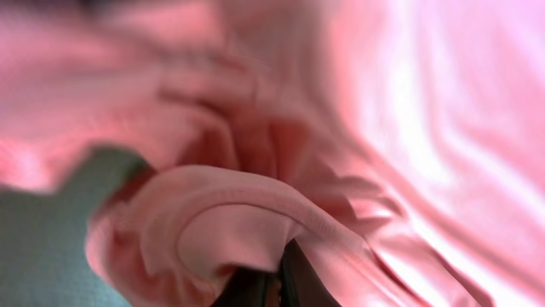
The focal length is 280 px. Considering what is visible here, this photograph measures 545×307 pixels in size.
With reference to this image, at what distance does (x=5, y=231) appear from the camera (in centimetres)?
12.1

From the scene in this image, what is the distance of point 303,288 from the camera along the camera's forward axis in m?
0.060
